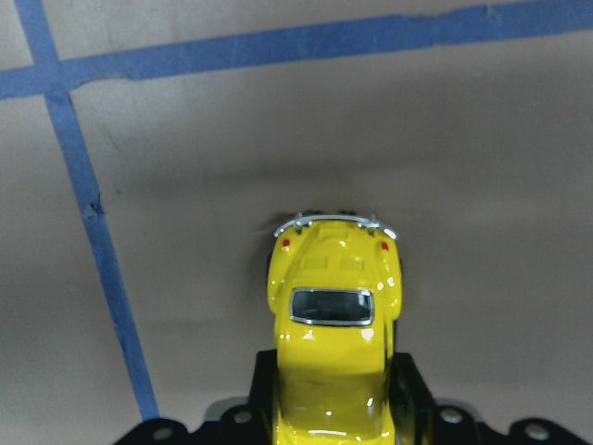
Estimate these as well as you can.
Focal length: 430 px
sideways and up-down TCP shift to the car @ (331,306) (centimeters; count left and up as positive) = 0.2, 3.5
